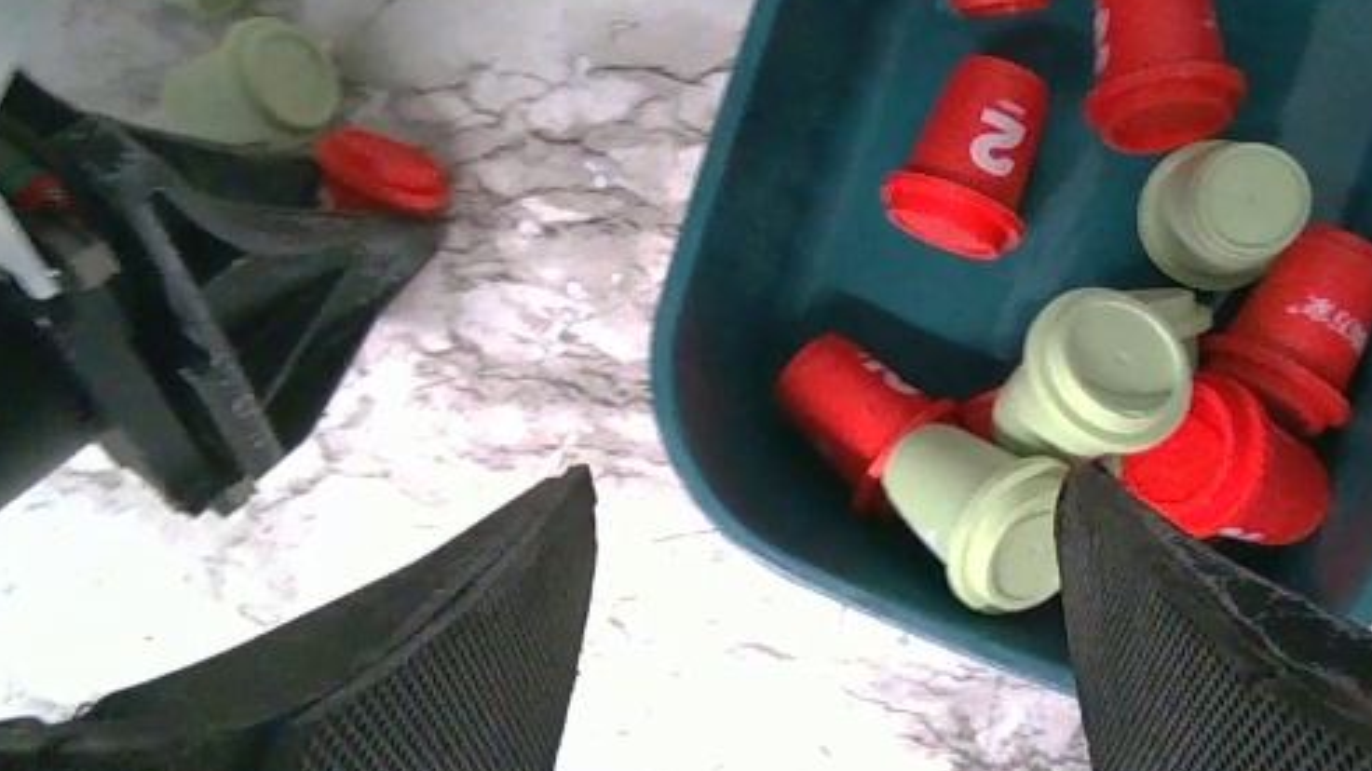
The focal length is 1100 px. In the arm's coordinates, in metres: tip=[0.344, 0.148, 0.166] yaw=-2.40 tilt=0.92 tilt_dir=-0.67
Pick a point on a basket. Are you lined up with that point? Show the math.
Basket: at (747, 227)
Where the gripper would land if lowered vertically: (914, 462)
Gap right in the picture: about -0.040 m
Gap up in the picture: about 0.056 m
Picture right, in the arm's axes = (cos(yaw), sin(yaw)) = (cos(-2.40), sin(-2.40)) = (-0.737, -0.675)
Picture up, in the arm's axes = (-sin(yaw), cos(yaw)) = (0.675, -0.737)
Move = gap right * picture right + gap up * picture up = -0.040 * (-0.737, -0.675) + 0.056 * (0.675, -0.737) = (0.067, -0.014) m
Target = tip + move = (0.344, 0.148) + (0.067, -0.014) = (0.411, 0.134) m
Distance to move = sqrt(0.067^2 + (-0.014)^2) = 0.068 m
Lined up (within 0.02 m)? 0.068 >= 0.02, so no
